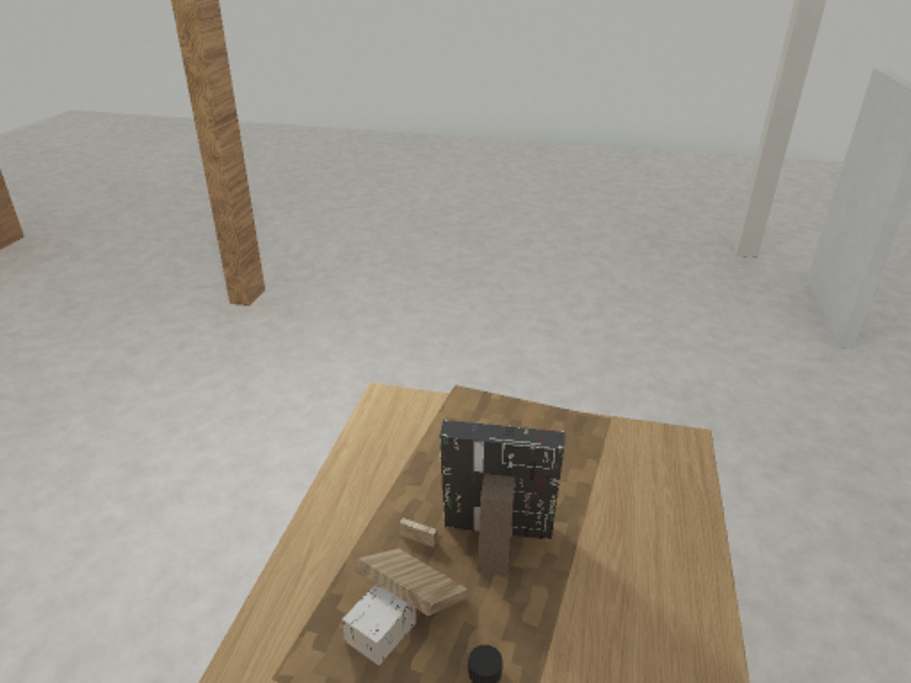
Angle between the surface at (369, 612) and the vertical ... 90°
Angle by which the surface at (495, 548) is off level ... 90°
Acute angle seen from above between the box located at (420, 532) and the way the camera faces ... 66°
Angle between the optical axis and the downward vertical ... 58°
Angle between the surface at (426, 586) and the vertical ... 55°
